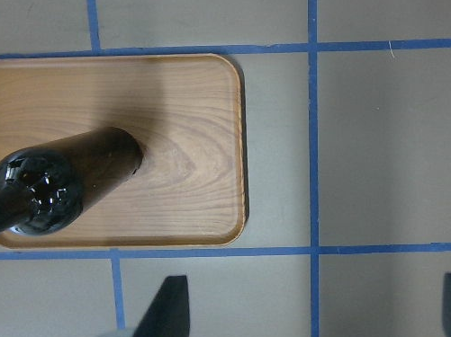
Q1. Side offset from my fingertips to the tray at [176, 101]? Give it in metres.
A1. left 0.131 metres

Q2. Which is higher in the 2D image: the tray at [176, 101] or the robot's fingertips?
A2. the tray at [176, 101]

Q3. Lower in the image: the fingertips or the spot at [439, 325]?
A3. the spot at [439, 325]

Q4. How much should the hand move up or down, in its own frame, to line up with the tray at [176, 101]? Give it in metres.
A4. up 0.062 metres

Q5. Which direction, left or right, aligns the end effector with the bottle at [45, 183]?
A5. left

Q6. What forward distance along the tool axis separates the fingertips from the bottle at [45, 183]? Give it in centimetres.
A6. 16.2 centimetres

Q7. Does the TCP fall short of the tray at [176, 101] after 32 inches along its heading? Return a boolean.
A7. false

